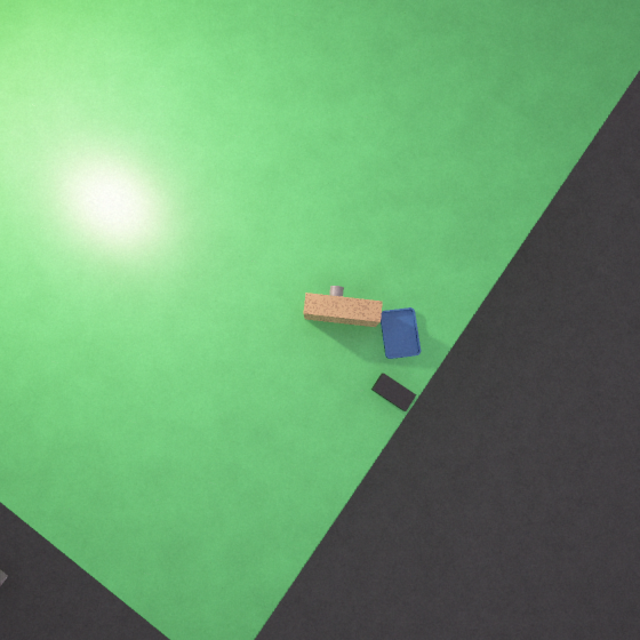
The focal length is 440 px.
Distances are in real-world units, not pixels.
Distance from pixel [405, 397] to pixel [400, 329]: 11.9 cm
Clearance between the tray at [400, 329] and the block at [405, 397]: 2.9 cm
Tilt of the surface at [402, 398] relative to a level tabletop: 0 deg
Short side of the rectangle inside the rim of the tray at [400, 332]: 5.5 cm
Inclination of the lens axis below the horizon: 82 deg
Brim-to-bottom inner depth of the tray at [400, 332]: 0.8 cm
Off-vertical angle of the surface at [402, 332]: 90 deg
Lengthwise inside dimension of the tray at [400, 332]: 7.8 cm
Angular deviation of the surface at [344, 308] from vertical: 90 deg
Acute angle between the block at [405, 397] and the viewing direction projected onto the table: 58 deg
